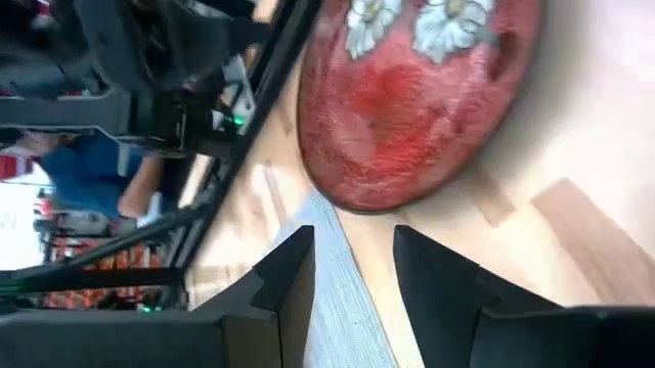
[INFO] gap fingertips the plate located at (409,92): 15.3 centimetres.
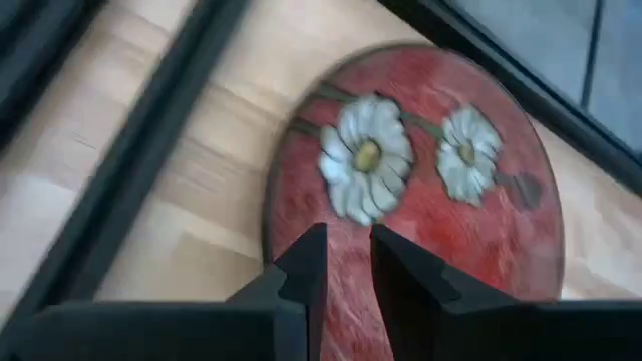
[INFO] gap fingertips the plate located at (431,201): 12.2 centimetres.
